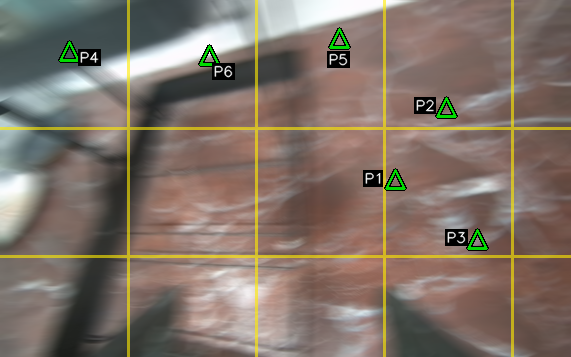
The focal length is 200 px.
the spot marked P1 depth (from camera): 25.9 cm.
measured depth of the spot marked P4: 7.8 cm.
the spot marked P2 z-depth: 27.3 cm.
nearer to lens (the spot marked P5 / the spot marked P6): The spot marked P5.
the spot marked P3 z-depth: 21.5 cm.
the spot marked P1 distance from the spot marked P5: 27.5 cm.
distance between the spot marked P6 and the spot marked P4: 46.8 cm.
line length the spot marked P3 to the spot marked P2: 16.3 cm.
